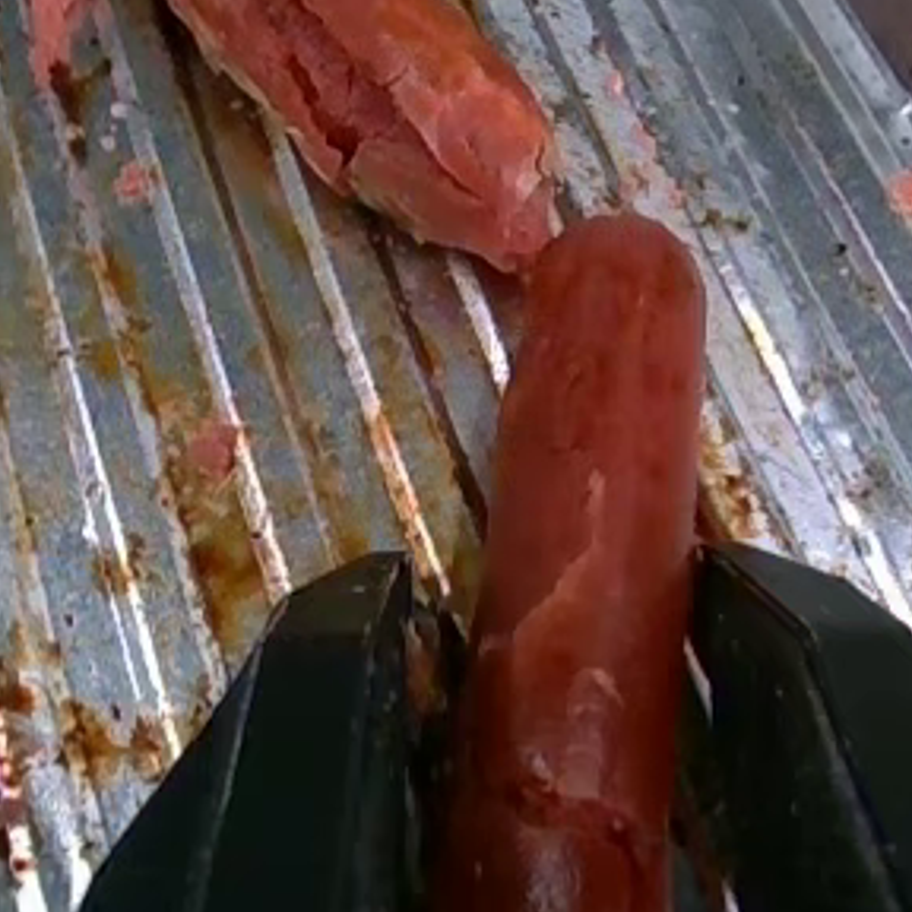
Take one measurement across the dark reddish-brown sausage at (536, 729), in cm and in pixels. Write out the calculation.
Actual span ≈ 1.6 cm
Edge pixels: (453, 727), (674, 734)
Apparent span = √((674 − 453)² + (734 − 727)²) = 221 px
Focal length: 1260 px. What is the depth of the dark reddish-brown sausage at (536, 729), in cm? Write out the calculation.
Distance from the camera = focal length × actual span ÷ apparent span = 1260 × 1.6 ÷ 221 = 9.1 cm
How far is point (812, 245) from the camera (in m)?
0.13
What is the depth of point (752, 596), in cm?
8.6
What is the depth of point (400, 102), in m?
0.12
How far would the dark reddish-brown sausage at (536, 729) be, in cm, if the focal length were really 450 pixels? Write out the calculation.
Distance from the camera = focal length × actual span ÷ apparent span = 450 × 1.6 ÷ 221 = 3.3 cm
